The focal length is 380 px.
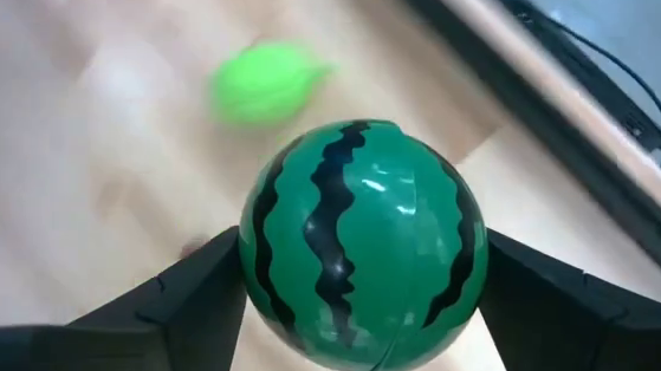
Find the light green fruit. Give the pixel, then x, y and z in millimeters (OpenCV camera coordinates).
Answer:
[265,82], at (-39, -62, 229)

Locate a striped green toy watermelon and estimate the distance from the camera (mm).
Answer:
(362, 249), 73 mm

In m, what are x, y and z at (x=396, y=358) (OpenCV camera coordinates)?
(0.013, 0.035, 0.079)

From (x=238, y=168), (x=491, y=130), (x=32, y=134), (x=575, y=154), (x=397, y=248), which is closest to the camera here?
(x=397, y=248)

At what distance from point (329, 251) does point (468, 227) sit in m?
0.030

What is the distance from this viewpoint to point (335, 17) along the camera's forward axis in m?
0.266

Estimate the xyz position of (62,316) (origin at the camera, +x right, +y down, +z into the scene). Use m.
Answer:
(-0.214, 0.104, 0.308)

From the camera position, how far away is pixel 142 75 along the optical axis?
0.293m

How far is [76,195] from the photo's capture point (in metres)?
0.304

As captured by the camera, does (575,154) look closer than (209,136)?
Yes

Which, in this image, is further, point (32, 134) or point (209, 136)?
point (32, 134)

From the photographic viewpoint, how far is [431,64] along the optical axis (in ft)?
0.838

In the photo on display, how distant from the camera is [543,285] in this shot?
2.90 inches

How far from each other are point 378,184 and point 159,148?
259 millimetres

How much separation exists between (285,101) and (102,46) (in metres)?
0.175

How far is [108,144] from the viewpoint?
0.980 ft

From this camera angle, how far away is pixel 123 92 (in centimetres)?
29.6

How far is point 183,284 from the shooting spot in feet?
0.234

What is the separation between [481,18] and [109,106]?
10.94 inches
